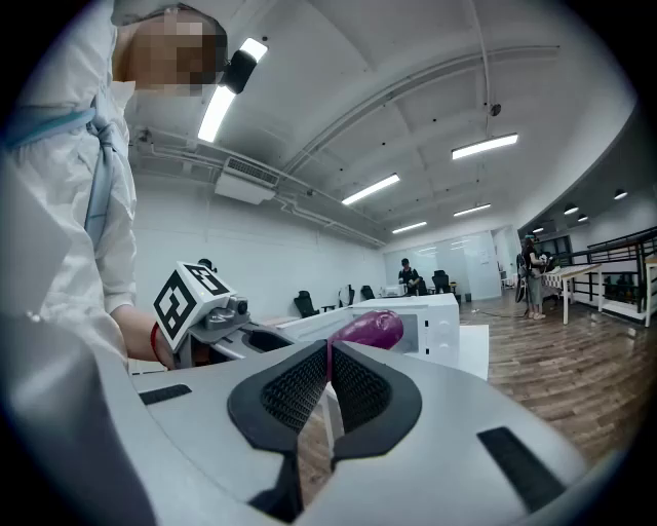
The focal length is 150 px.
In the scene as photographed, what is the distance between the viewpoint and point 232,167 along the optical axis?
186.4 centimetres

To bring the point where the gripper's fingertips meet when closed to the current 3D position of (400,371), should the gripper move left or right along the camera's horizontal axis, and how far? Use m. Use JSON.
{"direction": "right", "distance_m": 0.042}

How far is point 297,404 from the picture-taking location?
6.7cm

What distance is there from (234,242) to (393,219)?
543.4 centimetres

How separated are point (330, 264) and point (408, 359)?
13.324ft

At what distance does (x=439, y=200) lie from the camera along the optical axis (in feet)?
14.020

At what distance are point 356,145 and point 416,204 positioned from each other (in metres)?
3.359

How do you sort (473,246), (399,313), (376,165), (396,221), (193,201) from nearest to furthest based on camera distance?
(399,313) → (193,201) → (376,165) → (473,246) → (396,221)

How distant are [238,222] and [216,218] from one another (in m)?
0.413

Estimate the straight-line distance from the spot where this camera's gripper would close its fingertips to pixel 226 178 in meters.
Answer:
2.750

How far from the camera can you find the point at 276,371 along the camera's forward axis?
6.5 cm

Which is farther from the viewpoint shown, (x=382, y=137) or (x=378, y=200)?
(x=378, y=200)

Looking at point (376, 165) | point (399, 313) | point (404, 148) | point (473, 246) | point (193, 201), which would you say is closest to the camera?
point (399, 313)

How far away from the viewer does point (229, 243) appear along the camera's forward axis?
242.6cm

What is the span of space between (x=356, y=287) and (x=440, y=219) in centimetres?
403.5

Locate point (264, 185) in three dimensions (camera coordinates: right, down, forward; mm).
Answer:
(-1109, -1327, 2358)

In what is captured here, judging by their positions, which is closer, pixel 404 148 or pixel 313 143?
pixel 313 143

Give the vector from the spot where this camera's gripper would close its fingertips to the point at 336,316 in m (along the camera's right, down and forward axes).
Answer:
(0.032, 0.157, 0.486)

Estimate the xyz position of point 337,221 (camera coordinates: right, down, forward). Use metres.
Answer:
(0.201, -1.148, 4.125)

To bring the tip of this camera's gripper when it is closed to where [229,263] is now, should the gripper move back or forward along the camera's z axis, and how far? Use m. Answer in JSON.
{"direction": "forward", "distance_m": 2.277}

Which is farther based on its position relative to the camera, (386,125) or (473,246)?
(473,246)

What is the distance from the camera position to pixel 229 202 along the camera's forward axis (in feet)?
8.157

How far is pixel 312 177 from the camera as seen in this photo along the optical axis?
322.2cm

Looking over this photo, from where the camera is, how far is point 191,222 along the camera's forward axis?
1.992 m

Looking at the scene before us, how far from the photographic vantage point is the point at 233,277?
239.7 cm

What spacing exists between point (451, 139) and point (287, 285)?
178.16 inches

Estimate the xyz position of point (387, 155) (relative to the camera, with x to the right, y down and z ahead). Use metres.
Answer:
(1.207, -2.263, 2.760)
